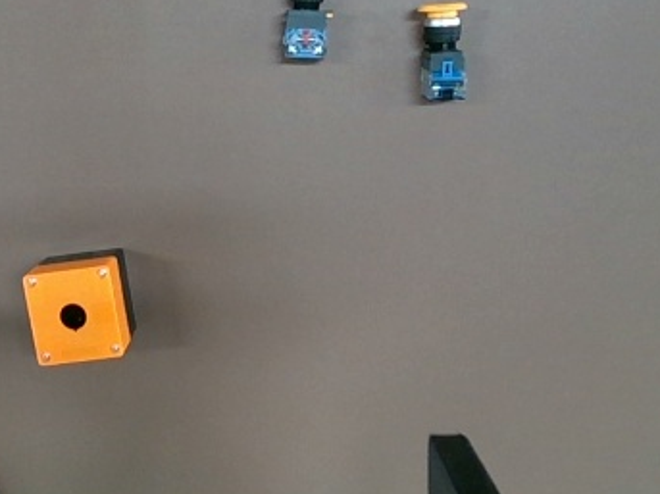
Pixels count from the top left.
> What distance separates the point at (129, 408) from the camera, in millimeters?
680 millimeters
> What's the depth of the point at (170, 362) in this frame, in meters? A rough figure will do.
0.67 meters
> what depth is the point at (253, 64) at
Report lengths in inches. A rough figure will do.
24 inches
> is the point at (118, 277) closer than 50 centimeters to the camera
nope
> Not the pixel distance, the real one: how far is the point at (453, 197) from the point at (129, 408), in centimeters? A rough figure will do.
35 centimeters
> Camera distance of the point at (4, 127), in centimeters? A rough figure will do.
61 centimeters
